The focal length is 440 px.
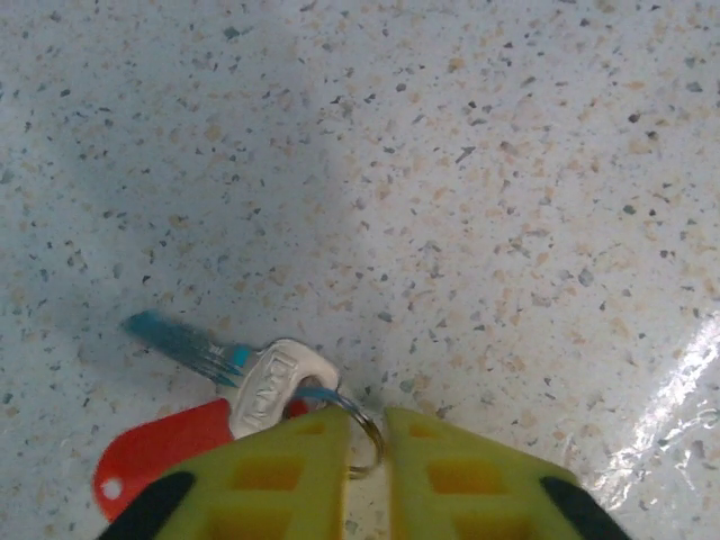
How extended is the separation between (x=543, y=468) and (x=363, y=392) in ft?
0.138

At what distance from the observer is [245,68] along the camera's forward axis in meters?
0.111

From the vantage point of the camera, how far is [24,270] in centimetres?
11.3

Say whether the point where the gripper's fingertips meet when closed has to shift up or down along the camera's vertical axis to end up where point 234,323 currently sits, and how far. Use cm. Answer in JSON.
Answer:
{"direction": "up", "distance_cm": 2.1}

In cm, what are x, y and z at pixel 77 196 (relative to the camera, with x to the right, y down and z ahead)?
(-7.4, -1.9, 11.4)

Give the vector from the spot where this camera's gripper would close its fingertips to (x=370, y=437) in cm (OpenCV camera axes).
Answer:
(0.1, 0.3, 0.3)

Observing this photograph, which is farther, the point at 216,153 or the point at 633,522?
the point at 216,153

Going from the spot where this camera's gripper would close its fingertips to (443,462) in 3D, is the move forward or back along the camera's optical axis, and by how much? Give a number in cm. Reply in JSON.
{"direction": "back", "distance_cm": 2.3}

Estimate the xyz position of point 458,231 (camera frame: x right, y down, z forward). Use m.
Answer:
(0.022, -0.009, 0.099)

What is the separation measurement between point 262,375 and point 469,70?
87mm

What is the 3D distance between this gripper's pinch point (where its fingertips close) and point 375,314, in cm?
2.5

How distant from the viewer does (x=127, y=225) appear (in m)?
0.111

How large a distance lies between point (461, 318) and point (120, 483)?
8.5cm

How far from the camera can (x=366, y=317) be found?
10.0cm

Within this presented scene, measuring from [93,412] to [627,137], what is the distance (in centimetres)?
14.1

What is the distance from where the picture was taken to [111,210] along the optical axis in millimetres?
112

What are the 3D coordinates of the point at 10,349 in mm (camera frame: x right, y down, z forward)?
(-89, 20, 111)

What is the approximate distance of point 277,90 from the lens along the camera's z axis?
0.110 metres

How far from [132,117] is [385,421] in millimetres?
99

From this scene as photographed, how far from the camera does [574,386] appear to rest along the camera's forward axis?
0.303ft

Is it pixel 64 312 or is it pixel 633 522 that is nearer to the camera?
pixel 633 522

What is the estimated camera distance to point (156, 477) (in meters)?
0.097

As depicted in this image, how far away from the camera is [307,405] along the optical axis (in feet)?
0.322

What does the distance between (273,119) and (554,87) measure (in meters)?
0.067
